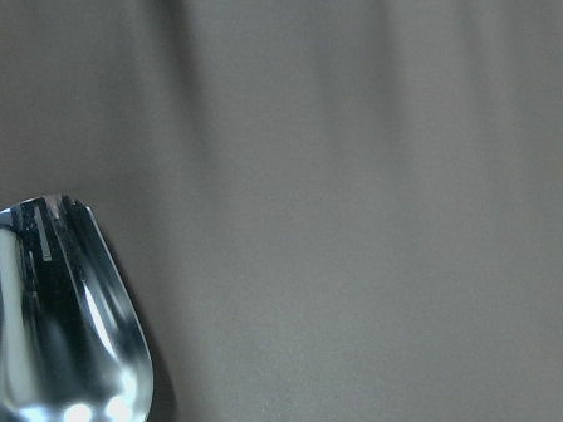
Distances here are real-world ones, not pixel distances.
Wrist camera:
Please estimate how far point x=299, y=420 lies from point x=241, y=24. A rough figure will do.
22 centimetres
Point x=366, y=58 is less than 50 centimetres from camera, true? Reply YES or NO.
YES
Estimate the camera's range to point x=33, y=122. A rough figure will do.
32 centimetres
